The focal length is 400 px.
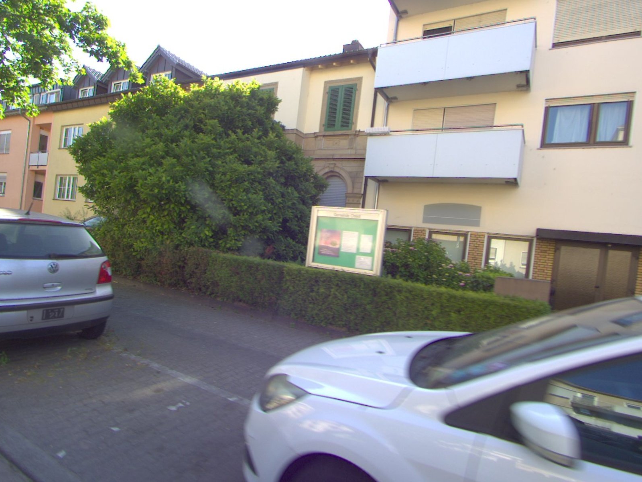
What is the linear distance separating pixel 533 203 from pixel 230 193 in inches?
341

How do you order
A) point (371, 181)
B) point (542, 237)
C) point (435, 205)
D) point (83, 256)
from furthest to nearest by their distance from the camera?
point (371, 181), point (435, 205), point (542, 237), point (83, 256)

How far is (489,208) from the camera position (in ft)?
40.0

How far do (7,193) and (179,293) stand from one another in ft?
91.0

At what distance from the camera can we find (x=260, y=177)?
332 inches

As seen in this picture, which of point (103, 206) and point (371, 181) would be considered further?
point (371, 181)

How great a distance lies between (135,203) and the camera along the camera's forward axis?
26.0ft

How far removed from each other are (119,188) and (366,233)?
4.82m

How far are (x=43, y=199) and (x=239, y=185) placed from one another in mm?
23030

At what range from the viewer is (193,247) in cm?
837

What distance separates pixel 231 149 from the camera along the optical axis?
8548mm

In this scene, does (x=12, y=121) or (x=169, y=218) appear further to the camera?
(x=12, y=121)

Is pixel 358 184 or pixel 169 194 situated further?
pixel 358 184

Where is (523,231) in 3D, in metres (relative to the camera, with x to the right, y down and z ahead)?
(5.77, -0.24, 11.70)

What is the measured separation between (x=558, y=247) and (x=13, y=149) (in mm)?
33226

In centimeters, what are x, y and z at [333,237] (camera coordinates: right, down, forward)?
(21, -5, 729)

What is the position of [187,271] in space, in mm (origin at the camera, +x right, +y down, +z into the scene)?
(-2668, 577, 7736)

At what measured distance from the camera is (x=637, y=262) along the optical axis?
10.5 m

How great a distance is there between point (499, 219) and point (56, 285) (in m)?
11.4

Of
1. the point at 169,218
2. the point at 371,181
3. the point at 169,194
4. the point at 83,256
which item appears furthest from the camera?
the point at 371,181

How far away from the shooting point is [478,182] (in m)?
12.0

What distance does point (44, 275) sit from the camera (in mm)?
3790

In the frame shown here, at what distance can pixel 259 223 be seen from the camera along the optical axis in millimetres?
8324
